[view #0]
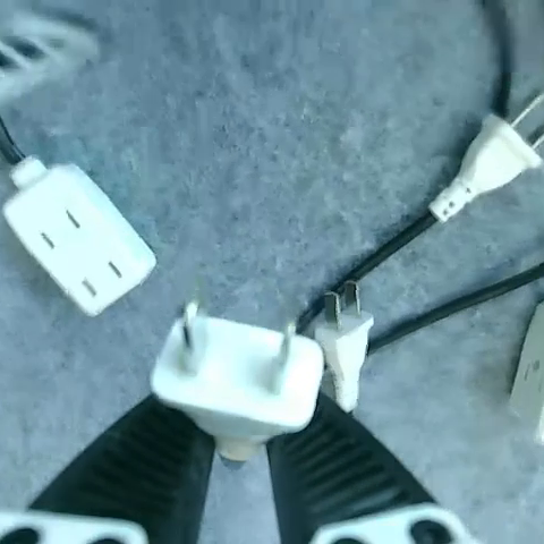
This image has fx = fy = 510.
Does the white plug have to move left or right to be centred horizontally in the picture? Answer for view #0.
Right.

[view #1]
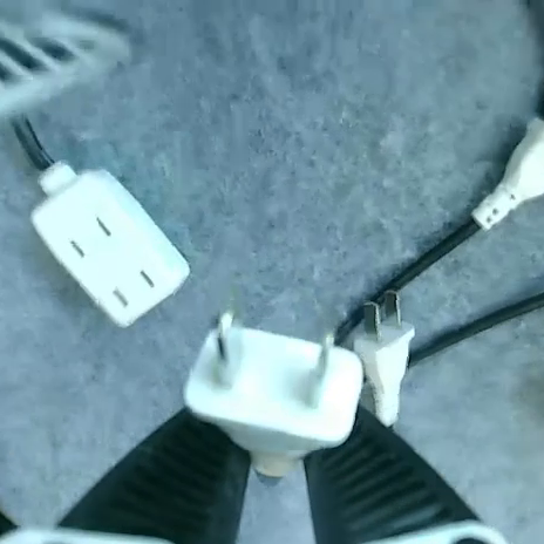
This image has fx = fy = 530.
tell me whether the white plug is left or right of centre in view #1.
Left.

